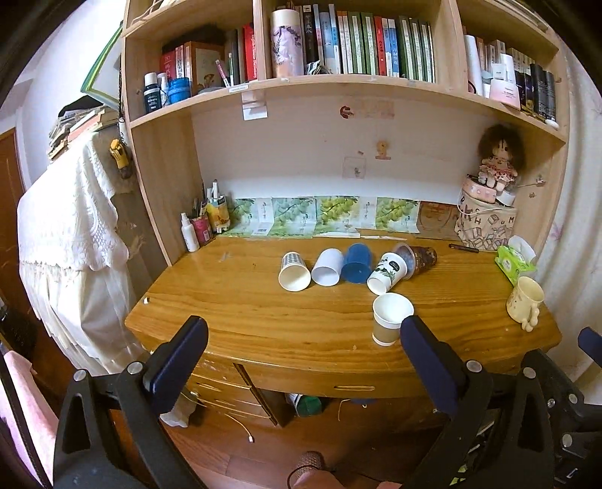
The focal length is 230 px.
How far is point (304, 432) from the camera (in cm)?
79.2
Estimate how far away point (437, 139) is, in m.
0.59
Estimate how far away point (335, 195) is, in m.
0.76
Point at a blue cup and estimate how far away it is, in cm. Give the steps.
Position in the image: (356, 270)
Opposite edges: (343, 260), (371, 266)
Apparent size = sqrt((371 - 343)^2 + (266 - 260)^2) = 29 px
True size ≈ 6.7 cm
Depth = focal length * true size / apparent size = 230 * 6.7 / 29 = 53.1 cm
